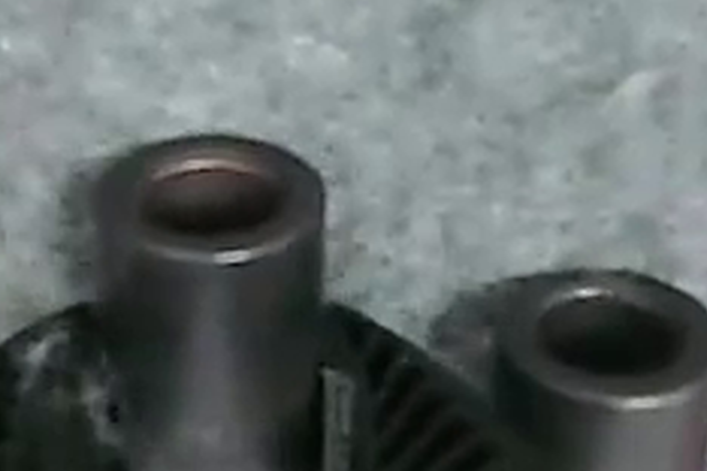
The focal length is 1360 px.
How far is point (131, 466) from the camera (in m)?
0.113
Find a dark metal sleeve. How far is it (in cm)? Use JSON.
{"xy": [209, 276], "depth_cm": 9.6}
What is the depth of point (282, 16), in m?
0.105
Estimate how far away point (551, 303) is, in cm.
11.2
